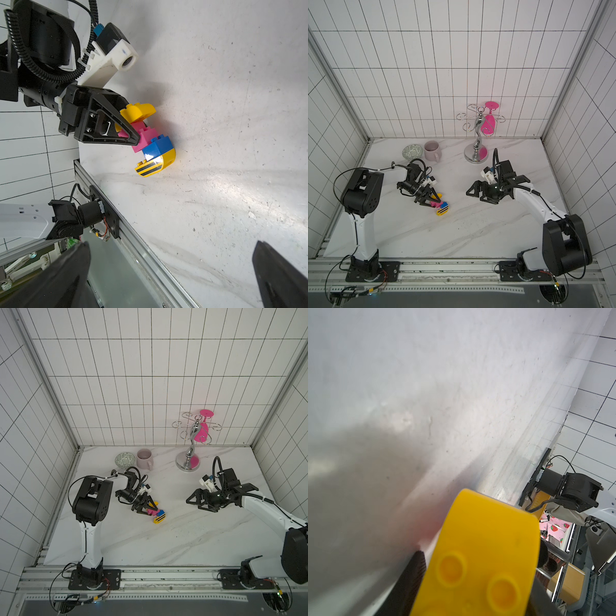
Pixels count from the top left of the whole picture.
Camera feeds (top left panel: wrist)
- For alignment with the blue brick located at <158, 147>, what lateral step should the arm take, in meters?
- Left by 0.020 m
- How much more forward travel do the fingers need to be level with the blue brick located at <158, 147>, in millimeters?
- 155 mm
